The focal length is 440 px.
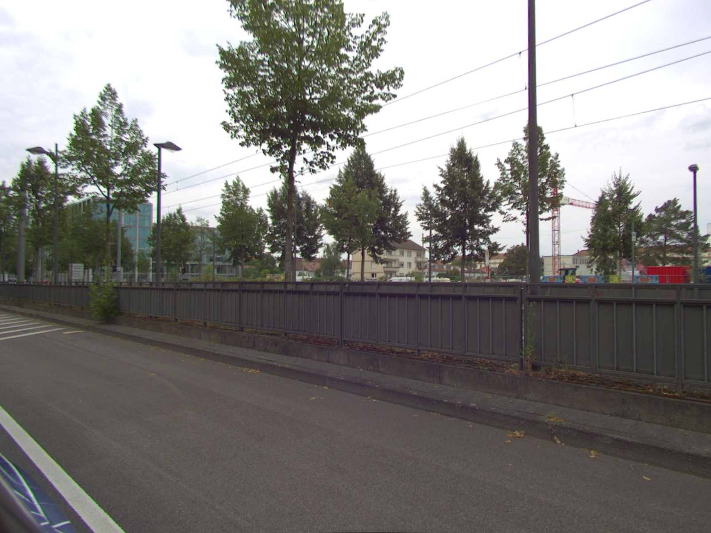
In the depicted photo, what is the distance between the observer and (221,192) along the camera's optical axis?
30.2 meters

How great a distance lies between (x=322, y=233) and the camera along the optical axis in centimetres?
4478

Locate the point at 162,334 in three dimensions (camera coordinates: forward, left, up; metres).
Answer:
(10.46, 4.42, -1.53)

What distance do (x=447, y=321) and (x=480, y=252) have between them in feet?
90.5

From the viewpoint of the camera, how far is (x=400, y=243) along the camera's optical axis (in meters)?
38.3

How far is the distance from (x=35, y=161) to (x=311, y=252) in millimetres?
25780

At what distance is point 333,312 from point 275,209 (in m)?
38.9

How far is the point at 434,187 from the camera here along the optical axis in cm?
3087

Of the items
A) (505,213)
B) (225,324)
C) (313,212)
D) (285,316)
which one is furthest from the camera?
(313,212)

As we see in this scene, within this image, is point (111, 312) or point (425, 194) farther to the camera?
point (425, 194)

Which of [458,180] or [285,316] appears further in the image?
[458,180]

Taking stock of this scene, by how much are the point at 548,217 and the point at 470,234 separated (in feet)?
46.3

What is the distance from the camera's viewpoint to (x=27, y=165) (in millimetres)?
22500

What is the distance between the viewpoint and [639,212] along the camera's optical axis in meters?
23.9

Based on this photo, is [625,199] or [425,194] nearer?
[625,199]

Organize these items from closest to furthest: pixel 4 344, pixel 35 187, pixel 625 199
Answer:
pixel 4 344, pixel 35 187, pixel 625 199

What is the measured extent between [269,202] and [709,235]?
257 feet

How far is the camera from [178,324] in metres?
10.3

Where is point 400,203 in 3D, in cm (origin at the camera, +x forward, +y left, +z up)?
(3885, -399, 539)

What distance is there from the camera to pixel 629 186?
24724 mm

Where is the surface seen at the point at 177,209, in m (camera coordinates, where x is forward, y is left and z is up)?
(37.97, 14.92, 4.66)

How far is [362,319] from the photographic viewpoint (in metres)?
6.44

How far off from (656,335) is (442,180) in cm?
2775
